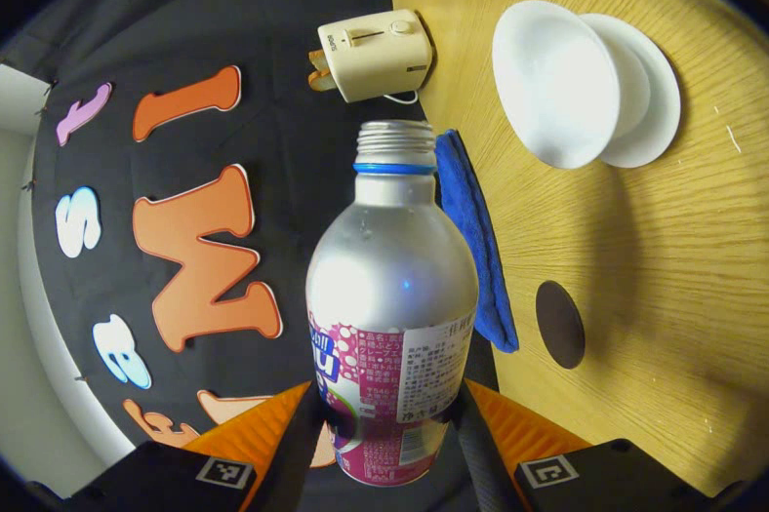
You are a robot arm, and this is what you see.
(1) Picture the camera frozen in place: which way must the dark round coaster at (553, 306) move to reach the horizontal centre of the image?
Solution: left
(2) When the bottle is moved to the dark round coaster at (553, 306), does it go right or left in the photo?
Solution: right
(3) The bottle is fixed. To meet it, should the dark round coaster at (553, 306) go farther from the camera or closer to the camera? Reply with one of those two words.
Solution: closer
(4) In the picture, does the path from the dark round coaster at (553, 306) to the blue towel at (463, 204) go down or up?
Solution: up
